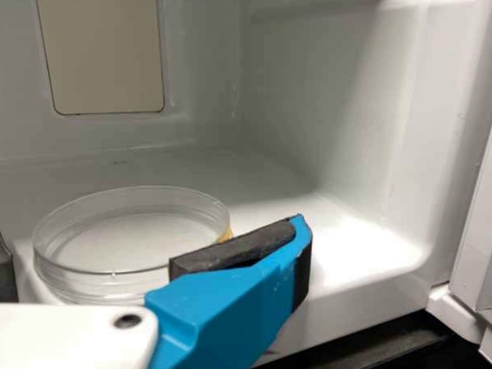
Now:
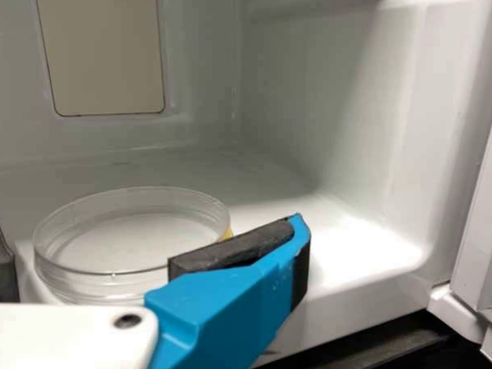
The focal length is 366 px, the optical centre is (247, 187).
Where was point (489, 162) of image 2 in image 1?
[489, 163]
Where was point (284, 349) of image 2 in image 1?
[285, 349]
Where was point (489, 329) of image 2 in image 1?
[487, 330]
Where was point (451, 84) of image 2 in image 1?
[452, 85]
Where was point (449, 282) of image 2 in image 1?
[448, 282]
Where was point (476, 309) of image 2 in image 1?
[475, 309]
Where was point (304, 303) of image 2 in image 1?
[305, 303]
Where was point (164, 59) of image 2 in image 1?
[163, 57]
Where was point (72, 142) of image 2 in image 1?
[72, 141]
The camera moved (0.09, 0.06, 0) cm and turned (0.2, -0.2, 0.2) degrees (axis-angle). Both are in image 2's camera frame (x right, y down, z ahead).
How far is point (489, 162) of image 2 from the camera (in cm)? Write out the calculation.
Match in image 1: (489, 163)
Lens distortion: small
Without the rotation = (489, 163) rotated by (-0.2, 0.2, -0.2) degrees = (491, 163)
Disparity in x = 491 - 489 = 2 px, too small to triangulate
Estimated depth ≈ 16.6 cm
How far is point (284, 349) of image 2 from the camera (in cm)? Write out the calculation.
Match in image 1: (285, 349)
Lens distortion: small
Without the rotation = (285, 349) rotated by (-0.2, 0.2, -0.2) degrees = (287, 350)
Disparity in x = 287 - 284 = 3 px, too small to triangulate
Estimated depth ≈ 17.9 cm
